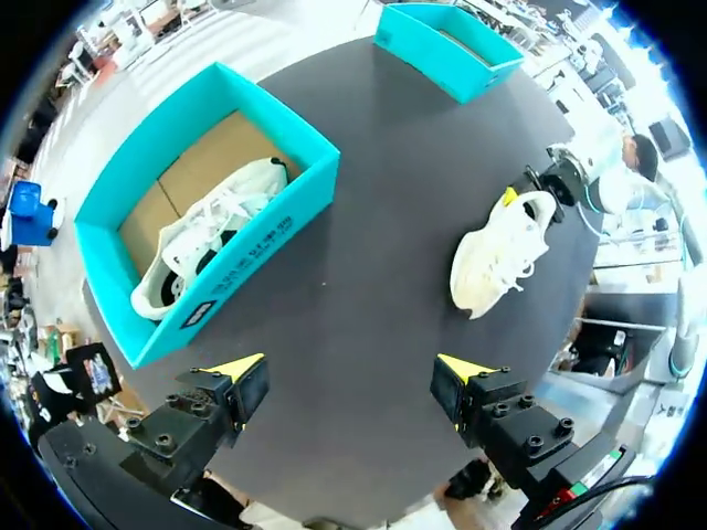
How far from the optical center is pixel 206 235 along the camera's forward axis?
244mm

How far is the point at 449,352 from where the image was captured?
1.225 ft

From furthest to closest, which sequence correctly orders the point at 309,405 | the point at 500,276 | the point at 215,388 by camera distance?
1. the point at 309,405
2. the point at 500,276
3. the point at 215,388

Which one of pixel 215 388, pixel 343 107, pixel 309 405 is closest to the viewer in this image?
pixel 215 388

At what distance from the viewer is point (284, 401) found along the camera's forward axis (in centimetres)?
33.5

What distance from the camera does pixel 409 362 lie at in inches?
14.32

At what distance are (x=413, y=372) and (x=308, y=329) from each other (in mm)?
192

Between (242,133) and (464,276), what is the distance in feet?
1.51

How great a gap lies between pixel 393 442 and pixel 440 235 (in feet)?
1.30

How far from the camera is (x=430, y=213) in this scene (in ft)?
1.25

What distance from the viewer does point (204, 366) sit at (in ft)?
1.05

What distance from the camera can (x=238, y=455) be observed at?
0.31 m

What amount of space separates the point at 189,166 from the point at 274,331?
342 mm

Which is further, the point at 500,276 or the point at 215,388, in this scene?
the point at 500,276

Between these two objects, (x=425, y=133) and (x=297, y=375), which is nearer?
(x=297, y=375)

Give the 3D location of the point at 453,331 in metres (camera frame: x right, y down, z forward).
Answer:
(0.180, 0.108, 0.376)

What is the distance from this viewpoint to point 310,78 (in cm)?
37.0

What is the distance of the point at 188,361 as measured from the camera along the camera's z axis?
317 millimetres

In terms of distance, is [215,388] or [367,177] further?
[367,177]

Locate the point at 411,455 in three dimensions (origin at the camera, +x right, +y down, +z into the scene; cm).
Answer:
(12.3, 37.8, 35.6)

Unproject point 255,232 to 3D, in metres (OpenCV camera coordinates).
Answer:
(-0.099, -0.039, 0.226)

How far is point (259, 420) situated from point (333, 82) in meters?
0.68

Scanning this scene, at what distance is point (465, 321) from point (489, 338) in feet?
0.25
